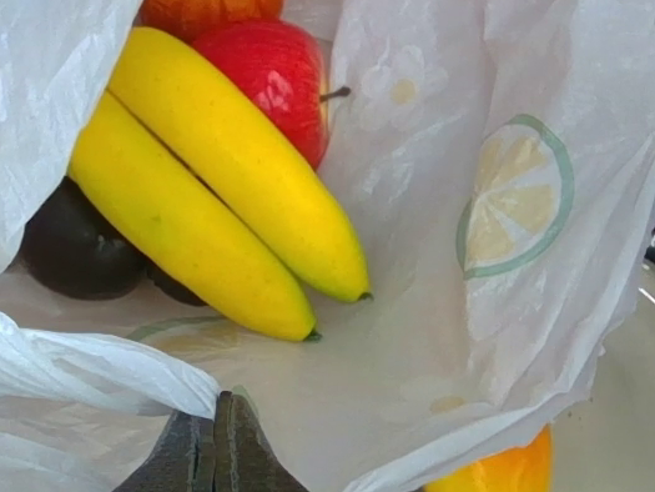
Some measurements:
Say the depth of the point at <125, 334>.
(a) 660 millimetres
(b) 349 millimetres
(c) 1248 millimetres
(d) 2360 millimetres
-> b
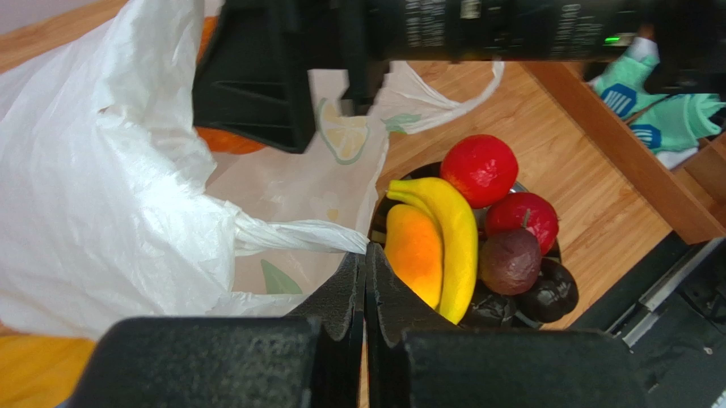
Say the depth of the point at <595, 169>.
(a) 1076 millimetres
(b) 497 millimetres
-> b
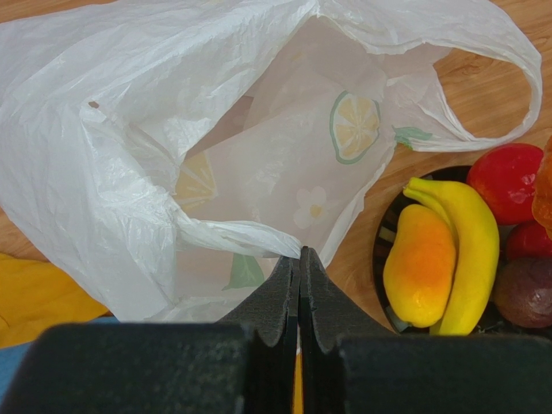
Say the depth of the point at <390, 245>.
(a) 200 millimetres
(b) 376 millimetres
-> b
